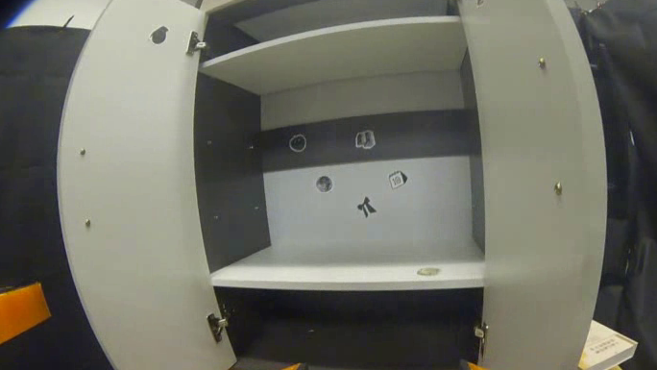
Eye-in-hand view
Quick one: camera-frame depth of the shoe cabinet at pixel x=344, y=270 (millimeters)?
467 millimeters.
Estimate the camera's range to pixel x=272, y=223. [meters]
0.757 meters.
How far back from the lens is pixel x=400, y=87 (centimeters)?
66.3 centimeters.
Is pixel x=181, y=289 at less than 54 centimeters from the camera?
Yes.
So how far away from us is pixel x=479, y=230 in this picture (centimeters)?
52.0 centimeters.
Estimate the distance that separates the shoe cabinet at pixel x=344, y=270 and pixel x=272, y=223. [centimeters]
33.7 centimeters.
